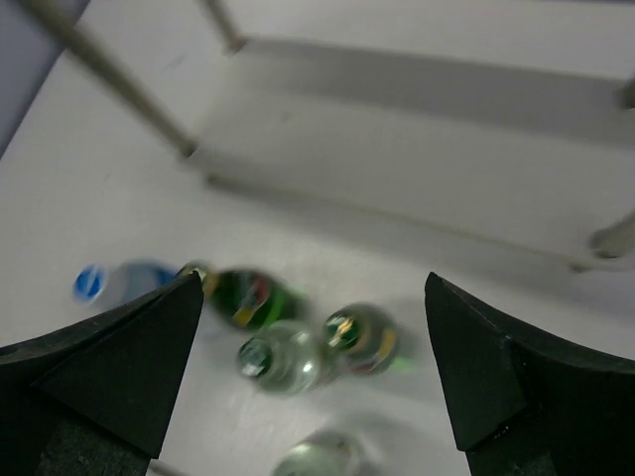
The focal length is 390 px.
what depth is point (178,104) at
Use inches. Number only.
23.3

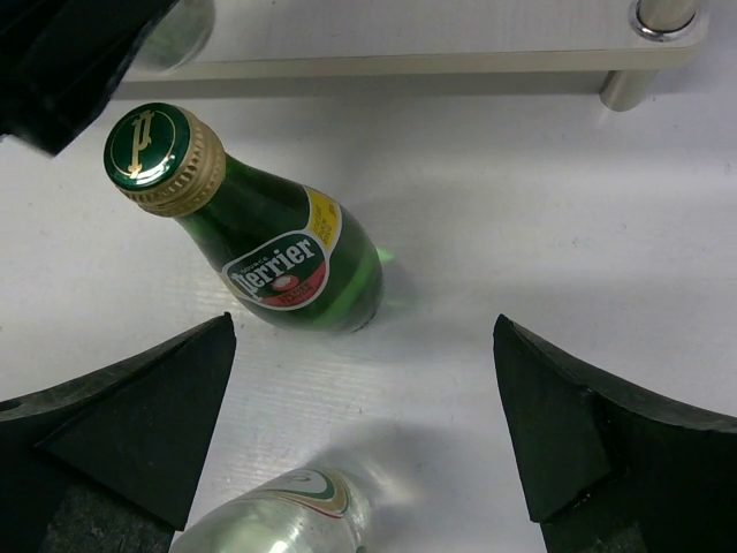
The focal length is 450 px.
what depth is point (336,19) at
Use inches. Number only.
10.3

